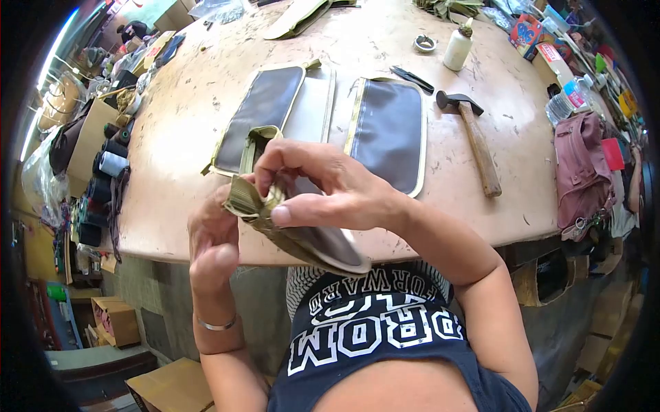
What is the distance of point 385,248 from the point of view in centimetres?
29.3

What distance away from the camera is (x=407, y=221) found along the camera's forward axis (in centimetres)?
16.8

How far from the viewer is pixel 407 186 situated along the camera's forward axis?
298 millimetres

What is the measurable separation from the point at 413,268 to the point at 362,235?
13.7 cm

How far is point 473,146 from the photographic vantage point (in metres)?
0.287

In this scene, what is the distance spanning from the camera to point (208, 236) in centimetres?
13.4

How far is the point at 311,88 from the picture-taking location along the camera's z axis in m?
0.328

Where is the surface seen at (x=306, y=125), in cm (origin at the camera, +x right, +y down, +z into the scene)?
(-4.5, -13.5, 32.5)

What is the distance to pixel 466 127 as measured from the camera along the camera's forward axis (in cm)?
29.7

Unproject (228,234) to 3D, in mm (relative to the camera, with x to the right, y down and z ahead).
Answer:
(-95, 23, 171)

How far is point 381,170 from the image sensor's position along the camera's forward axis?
29.9 cm

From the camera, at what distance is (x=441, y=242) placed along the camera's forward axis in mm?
186

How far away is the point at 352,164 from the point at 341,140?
206 millimetres

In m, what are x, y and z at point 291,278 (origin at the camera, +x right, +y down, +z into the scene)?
(-0.100, 0.162, 0.462)

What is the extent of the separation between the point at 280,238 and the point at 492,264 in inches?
9.45
